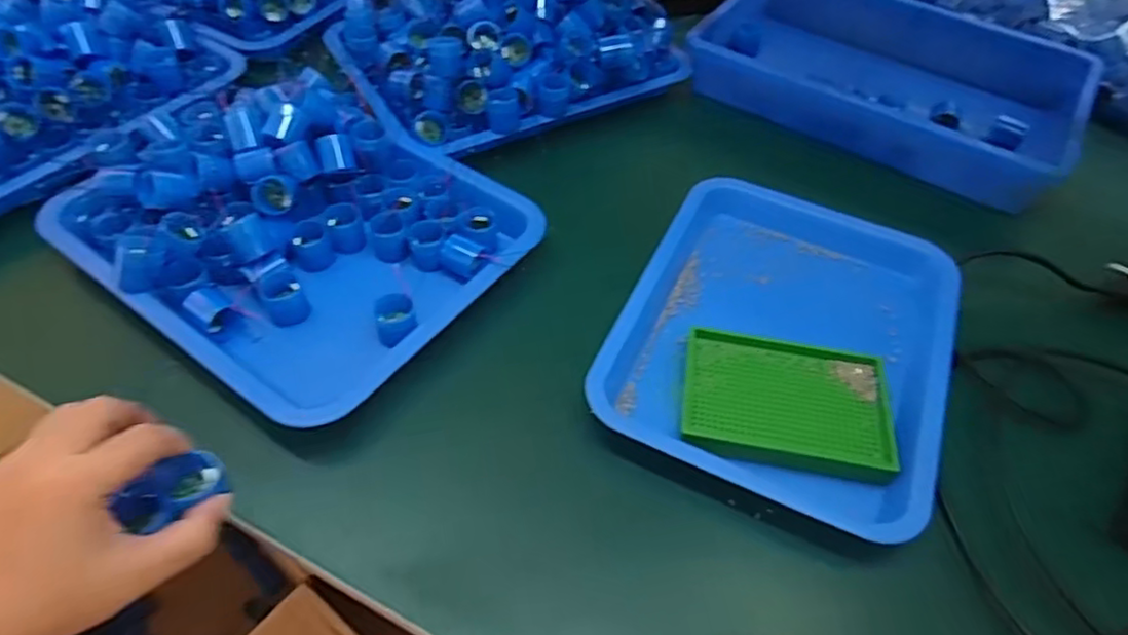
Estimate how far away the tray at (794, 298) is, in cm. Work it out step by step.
Edge pixels: (595, 355), (935, 501)
True span ≈ 28.1 cm
Span in pixels = sqrt((935 - 595)^2 + (501 - 355)^2) = 370 px
Focal length ≈ 670 px
Distance from the camera = focal length * true span / span in pixels = 670 * 28.1 / 370 = 50.9 cm
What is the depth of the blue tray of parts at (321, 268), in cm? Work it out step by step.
Edge pixels: (144, 120), (425, 346)
True span ≈ 28.5 cm
Span in pixels = sqrt((425 - 144)^2 + (346 - 120)^2) = 361 px
Distance from the camera = focal length * true span / span in pixels = 670 * 28.5 / 361 = 52.9 cm
